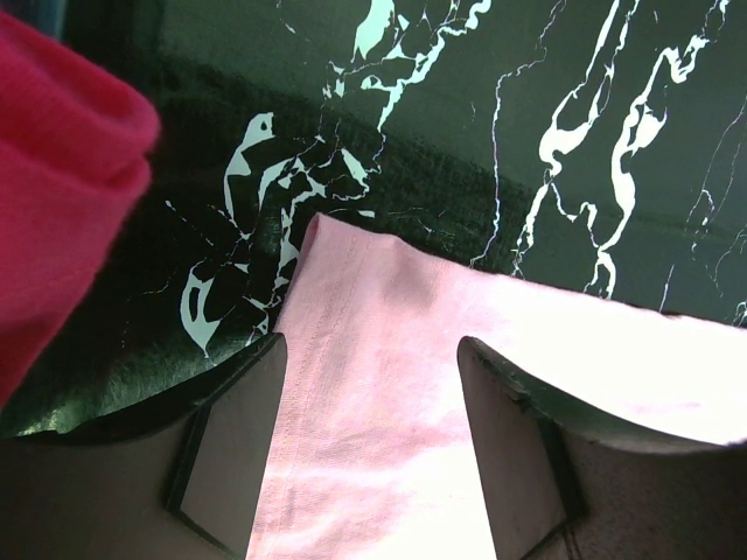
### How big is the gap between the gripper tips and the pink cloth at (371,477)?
7.8 cm

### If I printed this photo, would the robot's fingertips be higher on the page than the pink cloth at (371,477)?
yes

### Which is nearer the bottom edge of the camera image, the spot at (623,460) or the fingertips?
the spot at (623,460)

